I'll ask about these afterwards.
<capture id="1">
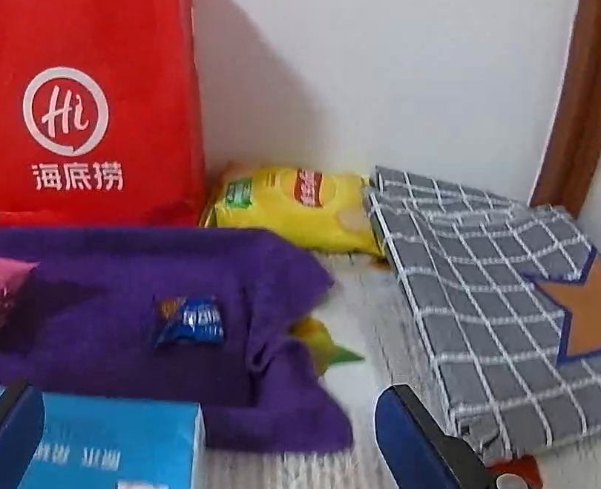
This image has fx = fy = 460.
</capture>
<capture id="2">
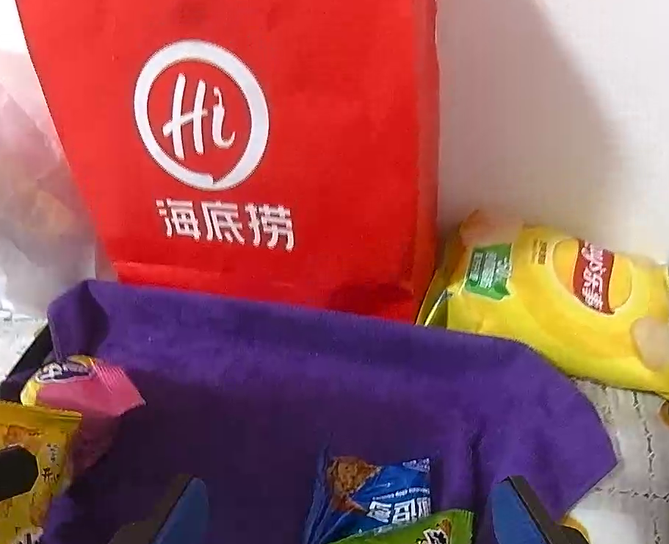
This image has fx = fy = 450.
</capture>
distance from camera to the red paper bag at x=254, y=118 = 20.9cm
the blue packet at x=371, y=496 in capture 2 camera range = 18.9cm
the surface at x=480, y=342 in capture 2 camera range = 23.9cm
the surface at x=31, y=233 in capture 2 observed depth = 29.5cm
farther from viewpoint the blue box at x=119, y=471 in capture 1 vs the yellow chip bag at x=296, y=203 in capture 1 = the yellow chip bag
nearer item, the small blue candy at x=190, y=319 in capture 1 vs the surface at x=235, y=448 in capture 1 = the surface at x=235, y=448 in capture 1
